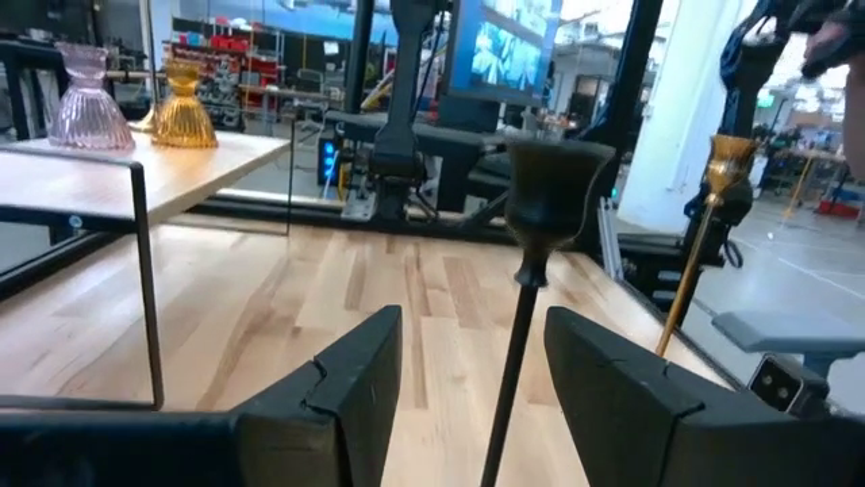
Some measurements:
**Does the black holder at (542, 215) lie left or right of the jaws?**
right

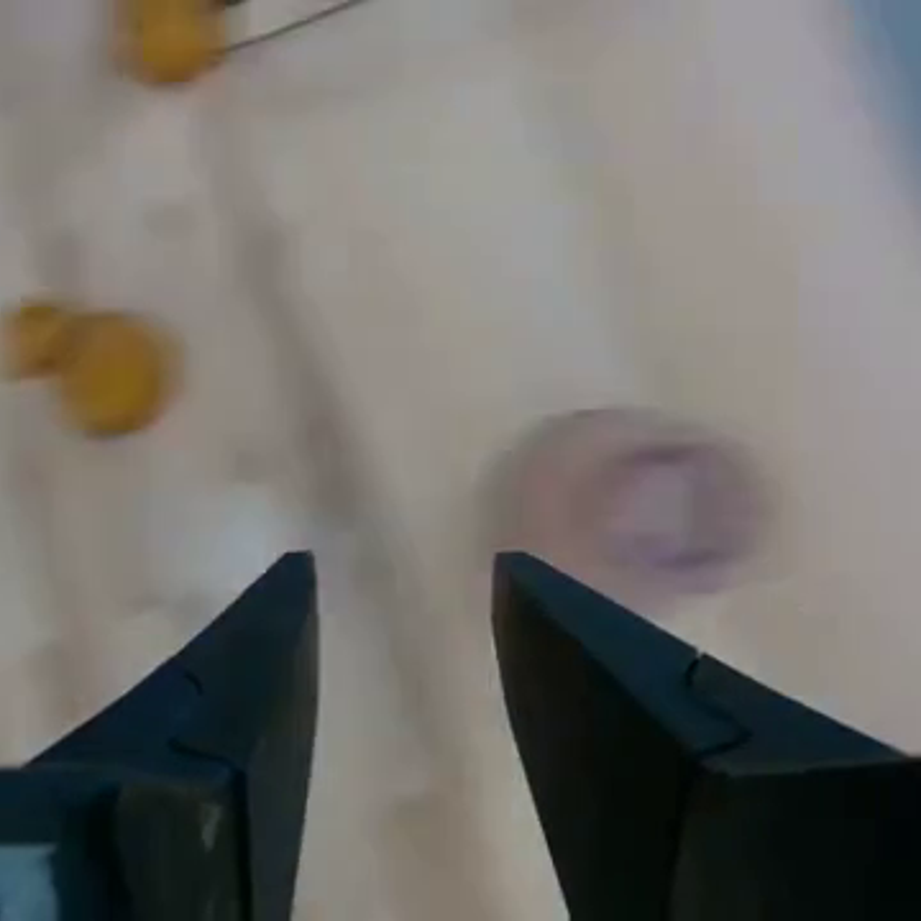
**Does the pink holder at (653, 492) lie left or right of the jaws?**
right

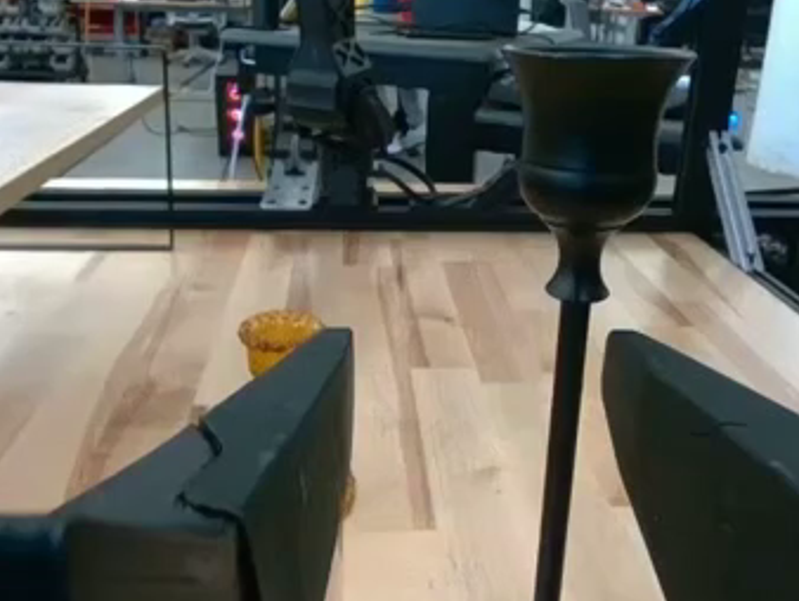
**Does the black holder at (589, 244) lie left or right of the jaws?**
right

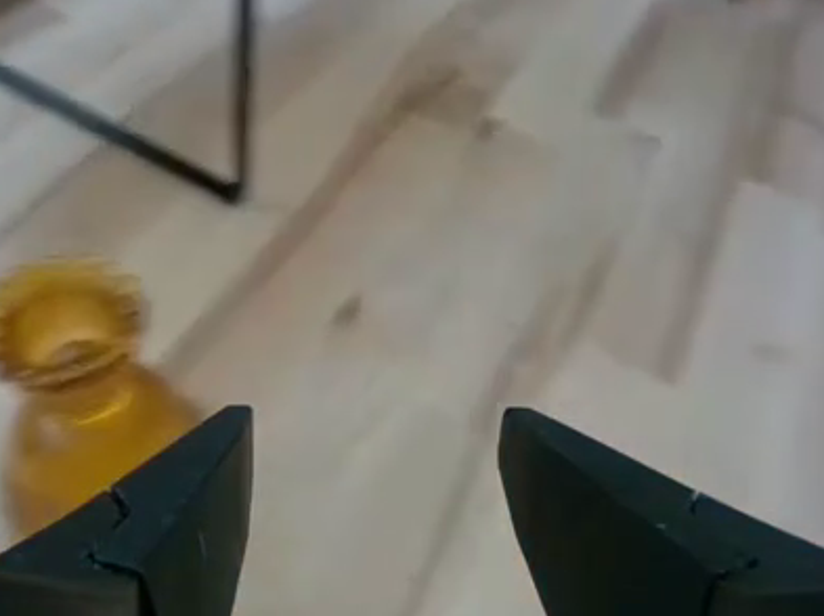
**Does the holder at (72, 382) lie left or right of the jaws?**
left

